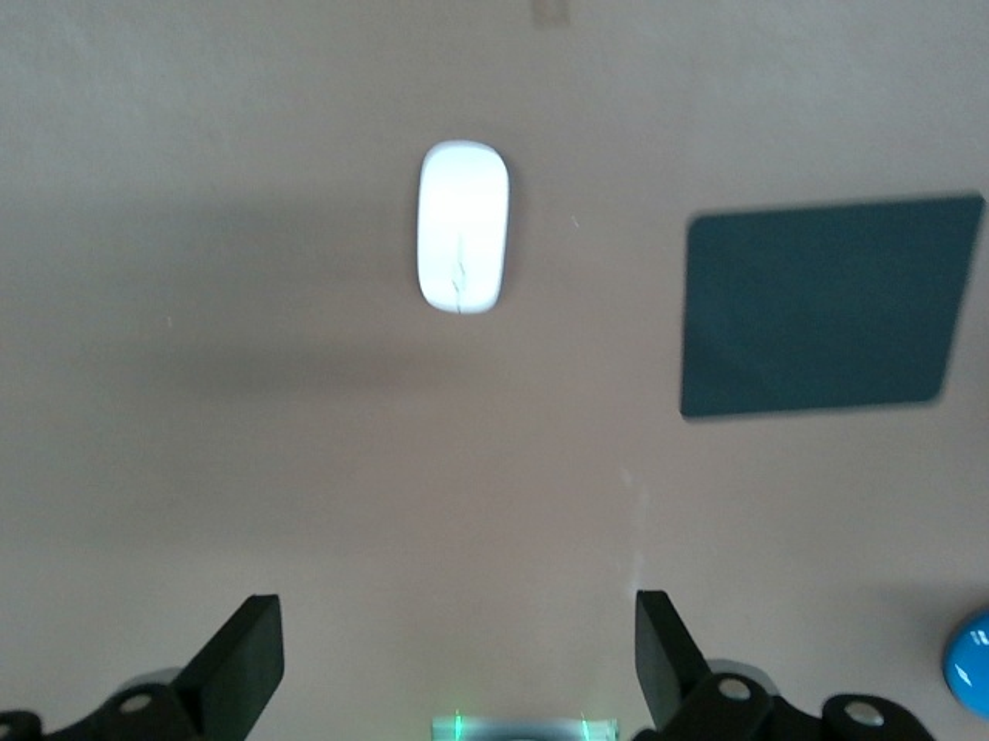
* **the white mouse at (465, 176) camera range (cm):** 38.6
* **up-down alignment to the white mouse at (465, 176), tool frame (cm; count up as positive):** 17.2
